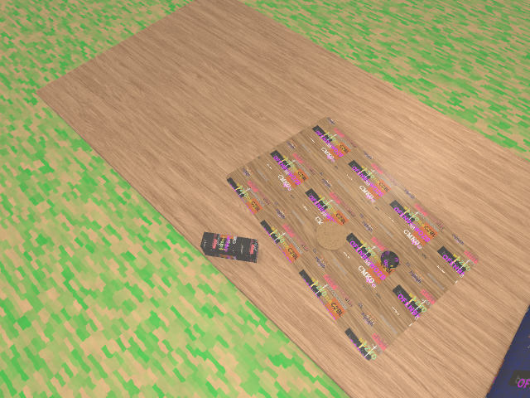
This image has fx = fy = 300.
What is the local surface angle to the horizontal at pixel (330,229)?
0°

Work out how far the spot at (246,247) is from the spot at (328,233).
25.6 centimeters

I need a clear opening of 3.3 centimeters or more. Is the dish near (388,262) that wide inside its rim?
Yes

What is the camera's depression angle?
63°

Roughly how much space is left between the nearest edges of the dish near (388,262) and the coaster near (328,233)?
10.2 centimeters

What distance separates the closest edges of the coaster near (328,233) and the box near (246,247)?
16.9 centimeters

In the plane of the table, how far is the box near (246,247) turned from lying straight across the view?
9°

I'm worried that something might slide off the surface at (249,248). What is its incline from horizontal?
1°

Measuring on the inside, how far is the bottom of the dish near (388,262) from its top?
0.8 centimeters

